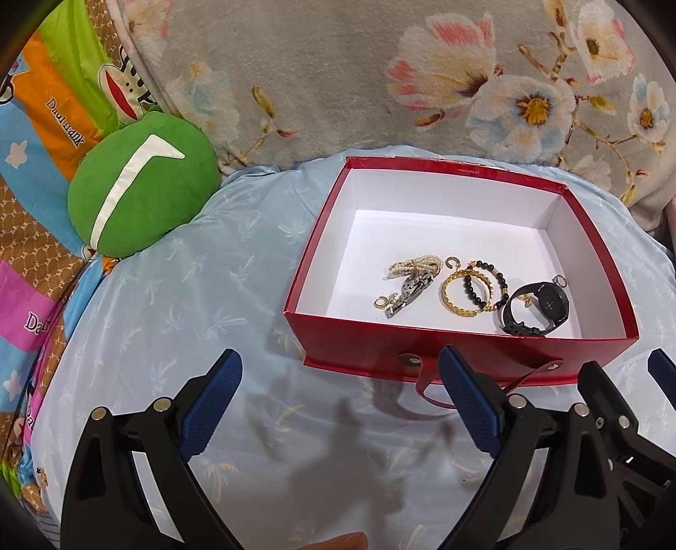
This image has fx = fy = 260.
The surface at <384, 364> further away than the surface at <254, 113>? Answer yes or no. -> No.
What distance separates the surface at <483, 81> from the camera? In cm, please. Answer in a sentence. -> From where the picture was taken, the surface at <483, 81> is about 27.4 centimetres away.
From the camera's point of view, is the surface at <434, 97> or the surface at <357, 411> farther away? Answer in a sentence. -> Looking at the surface at <357, 411> and the surface at <434, 97>, the one further back is the surface at <434, 97>.
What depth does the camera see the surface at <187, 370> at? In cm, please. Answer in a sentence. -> Seen from the camera, the surface at <187, 370> lies at a depth of 24.5 centimetres.
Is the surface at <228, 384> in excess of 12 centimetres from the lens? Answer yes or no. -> No.
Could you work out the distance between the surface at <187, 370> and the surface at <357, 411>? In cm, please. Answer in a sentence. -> From the surface at <187, 370> to the surface at <357, 411> it is 19.1 centimetres.
